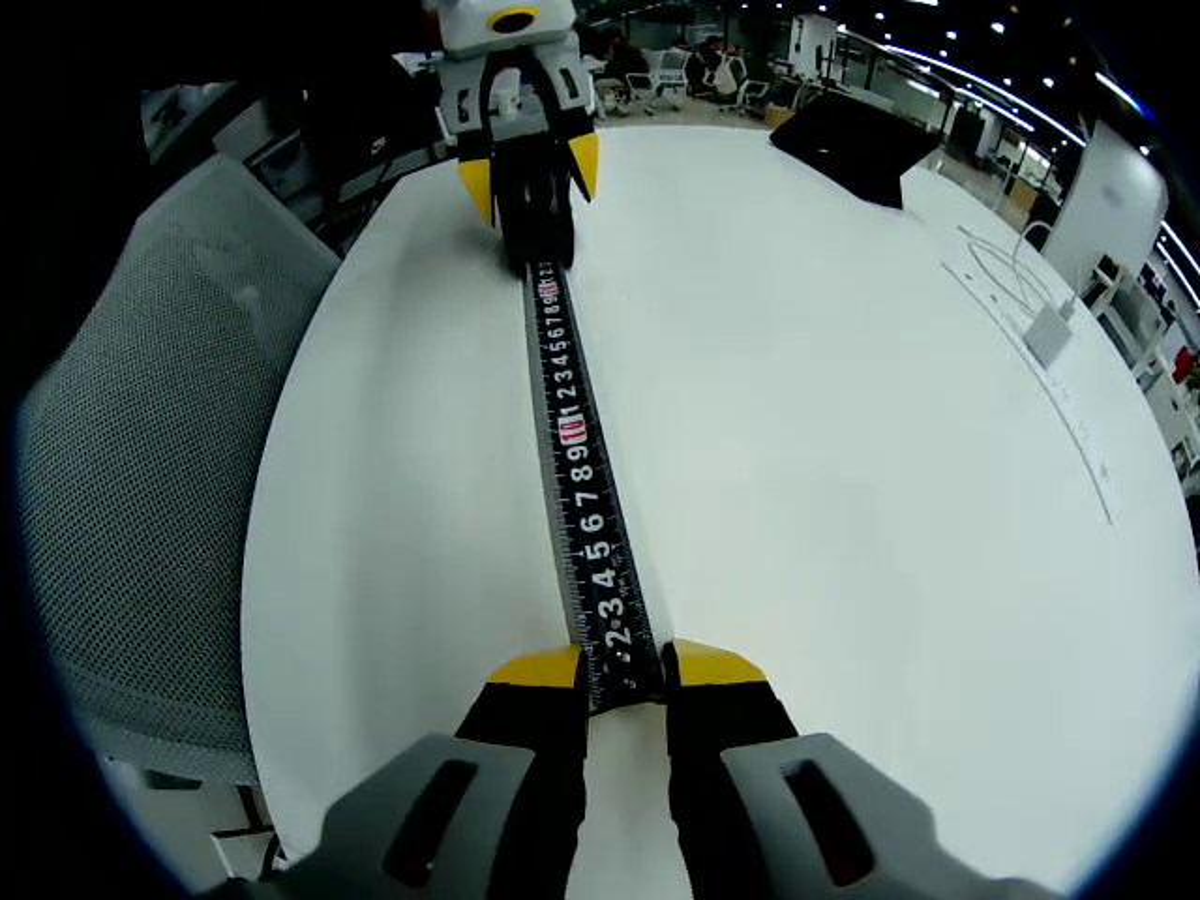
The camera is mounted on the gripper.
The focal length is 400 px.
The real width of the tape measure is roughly 2.5 centimetres.
